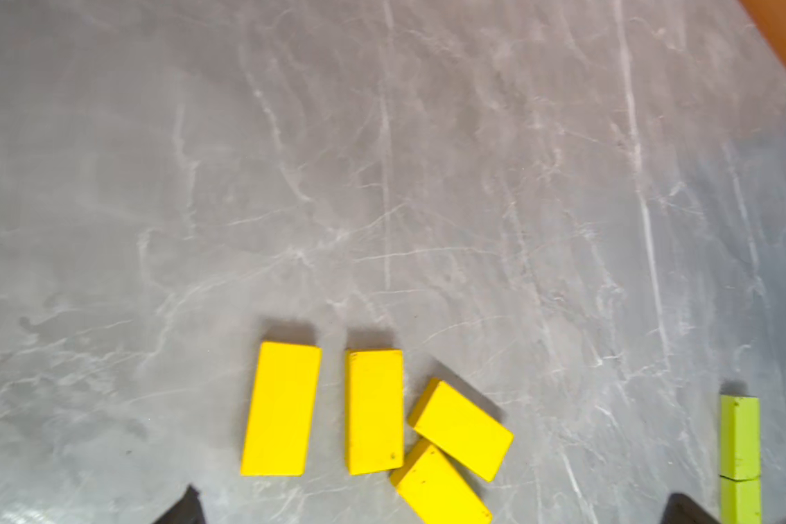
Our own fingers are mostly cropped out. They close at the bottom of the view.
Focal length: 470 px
Straight-line distance, gripper fingertips to the lime-green rectangular block seen at (740, 410)? Report lengths in m. Roughly is fine. about 0.38 m
Looking at the image, is the yellow block seen at (287, 364) situated on the gripper's left or right? left
How far forward along the approach axis does the yellow block seen at (287, 364) sit relative to the gripper's fingertips? Report lengths in m. Roughly is fine. about 0.12 m
